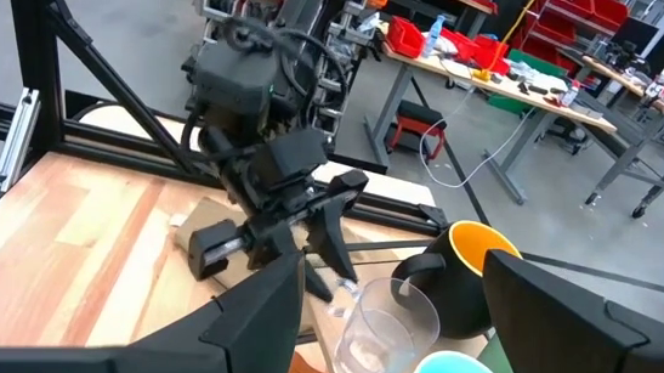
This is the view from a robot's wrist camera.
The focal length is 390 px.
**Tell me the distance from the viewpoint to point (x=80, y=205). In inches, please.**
About 23.4 in from the camera.

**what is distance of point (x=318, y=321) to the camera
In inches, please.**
Estimated at 15.4 in.

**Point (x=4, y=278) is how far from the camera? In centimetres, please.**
Somewhere near 47.8 cm.

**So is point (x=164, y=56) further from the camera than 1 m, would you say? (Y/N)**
Y

